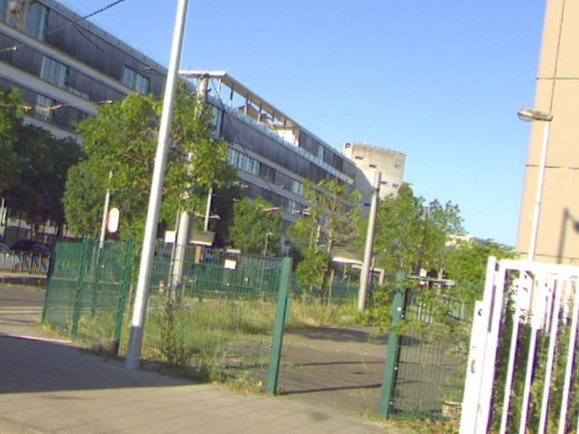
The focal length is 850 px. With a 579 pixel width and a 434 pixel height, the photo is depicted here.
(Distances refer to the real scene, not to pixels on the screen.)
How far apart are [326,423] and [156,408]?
2005mm

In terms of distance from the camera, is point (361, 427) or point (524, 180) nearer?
point (361, 427)

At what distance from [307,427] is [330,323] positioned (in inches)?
820

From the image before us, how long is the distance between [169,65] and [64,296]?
18.4ft

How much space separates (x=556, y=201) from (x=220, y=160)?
11396mm

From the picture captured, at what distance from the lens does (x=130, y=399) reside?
8.99 meters

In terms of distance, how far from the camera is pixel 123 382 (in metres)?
10.1

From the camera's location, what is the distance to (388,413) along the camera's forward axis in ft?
34.7

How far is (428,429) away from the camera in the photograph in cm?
1030

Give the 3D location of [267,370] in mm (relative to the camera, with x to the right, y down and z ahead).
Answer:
(-362, 2304, 13501)

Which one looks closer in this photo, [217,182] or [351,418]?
[351,418]

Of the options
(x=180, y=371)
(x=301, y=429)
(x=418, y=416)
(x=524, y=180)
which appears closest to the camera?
(x=301, y=429)

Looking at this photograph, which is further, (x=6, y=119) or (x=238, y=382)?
(x=6, y=119)

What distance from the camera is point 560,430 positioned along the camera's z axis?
9.82 meters

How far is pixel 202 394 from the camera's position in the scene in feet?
33.5

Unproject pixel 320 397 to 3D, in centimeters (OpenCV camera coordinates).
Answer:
(37, 229, 1160)

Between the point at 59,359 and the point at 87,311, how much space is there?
2568 mm

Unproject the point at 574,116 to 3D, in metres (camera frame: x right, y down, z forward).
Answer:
(7.28, -2.55, 25.27)

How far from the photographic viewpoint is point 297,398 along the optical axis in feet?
36.9

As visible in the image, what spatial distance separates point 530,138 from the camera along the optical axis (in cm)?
2548

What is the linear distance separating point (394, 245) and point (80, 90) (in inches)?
1539

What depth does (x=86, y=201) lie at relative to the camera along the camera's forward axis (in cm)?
4966

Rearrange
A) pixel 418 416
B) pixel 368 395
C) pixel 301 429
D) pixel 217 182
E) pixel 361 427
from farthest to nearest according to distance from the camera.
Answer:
1. pixel 217 182
2. pixel 368 395
3. pixel 418 416
4. pixel 361 427
5. pixel 301 429
